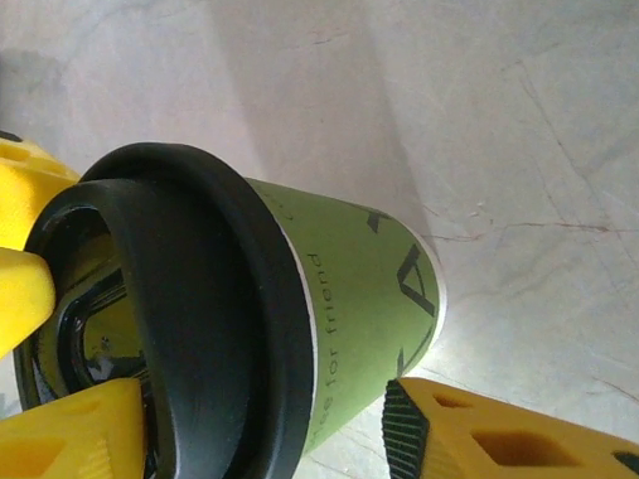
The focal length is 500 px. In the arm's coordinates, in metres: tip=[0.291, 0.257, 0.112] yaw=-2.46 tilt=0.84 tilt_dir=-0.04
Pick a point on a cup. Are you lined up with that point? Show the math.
Cup: pixel (368, 295)
Going straight down, the gripper lands at: (269, 406)
Gap right in the image ≈ 0.008 m
Gap up in the image ≈ 0.019 m
Image right, in the arm's axes = (cos(yaw), sin(yaw)) = (cos(-2.46), sin(-2.46)) = (-0.777, -0.630)
Image up, in the arm's axes = (-sin(yaw), cos(yaw)) = (0.630, -0.777)
Move = gap right * image right + gap up * image up = 0.008 * (-0.777, -0.630) + 0.019 * (0.630, -0.777) = (0.006, -0.020) m
Target = tip + move = (0.291, 0.257) + (0.006, -0.020) = (0.297, 0.237) m
Distance to move = sqrt(0.006^2 + (-0.020)^2) = 0.021 m
Lined up (within 0.02 m)? 0.021 >= 0.02, so no
